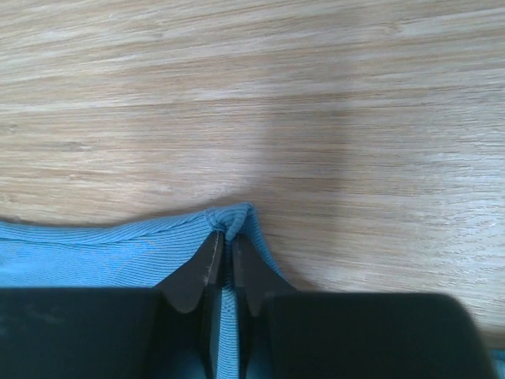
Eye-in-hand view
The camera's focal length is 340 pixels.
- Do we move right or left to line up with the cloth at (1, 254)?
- The cloth at (1, 254)? left.
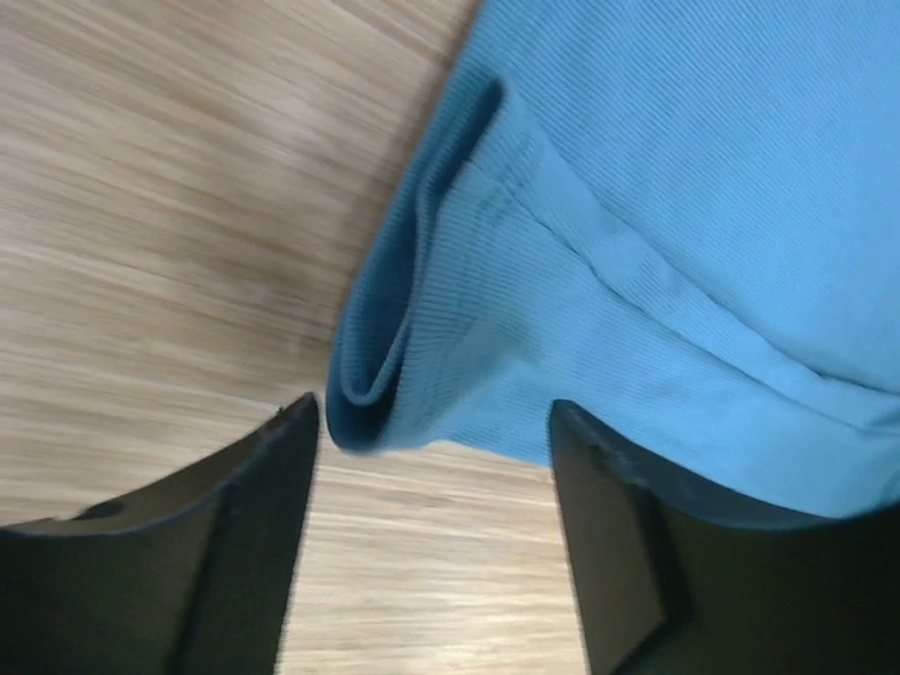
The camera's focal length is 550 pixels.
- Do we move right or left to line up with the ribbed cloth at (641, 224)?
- The ribbed cloth at (641, 224)? right.
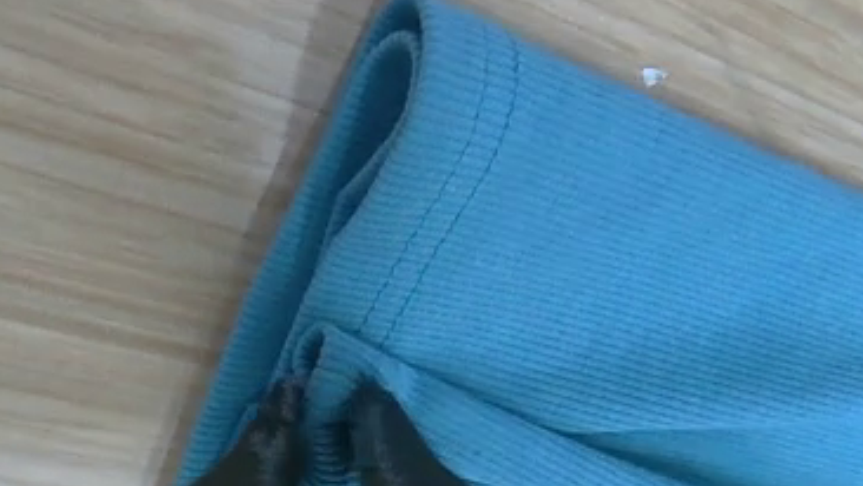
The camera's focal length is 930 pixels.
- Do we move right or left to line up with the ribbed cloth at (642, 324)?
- The ribbed cloth at (642, 324)? right.
